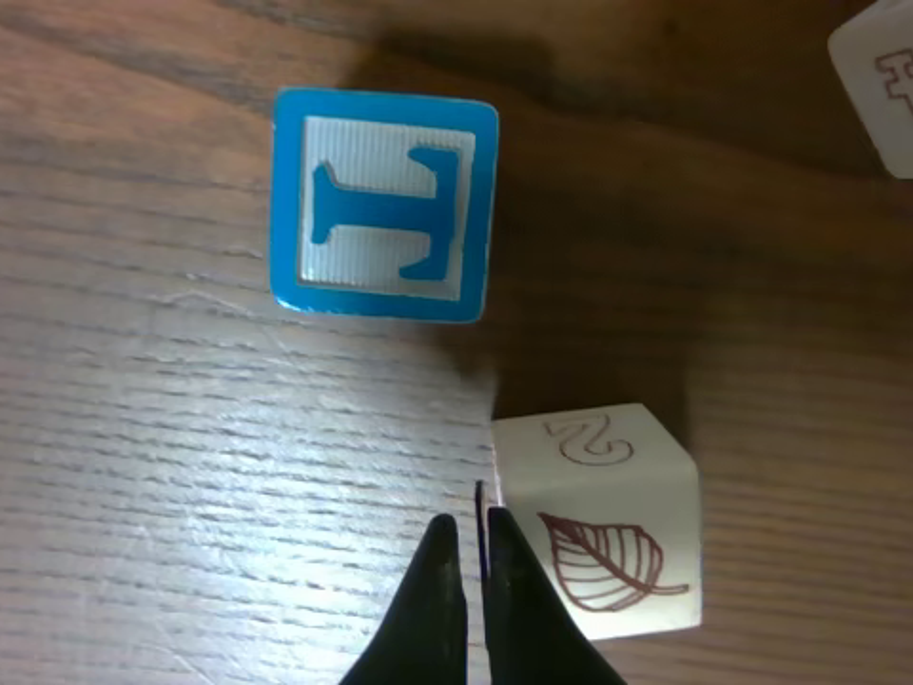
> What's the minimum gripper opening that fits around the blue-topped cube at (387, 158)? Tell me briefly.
3.0 centimeters wide.
